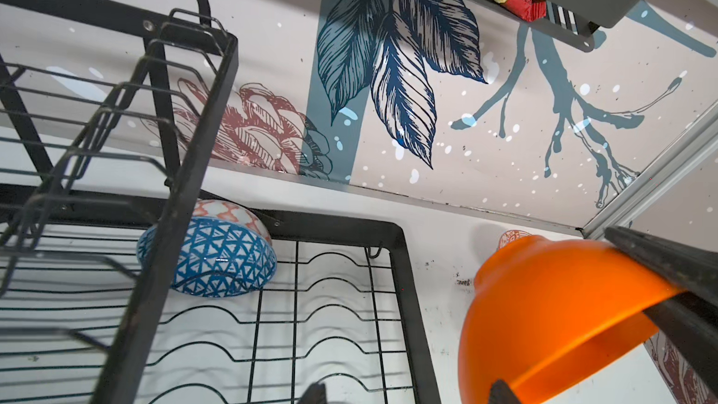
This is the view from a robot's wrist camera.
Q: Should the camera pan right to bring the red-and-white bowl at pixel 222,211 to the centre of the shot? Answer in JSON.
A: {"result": "no"}
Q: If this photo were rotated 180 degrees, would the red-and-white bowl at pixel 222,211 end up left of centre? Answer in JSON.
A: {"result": "no"}
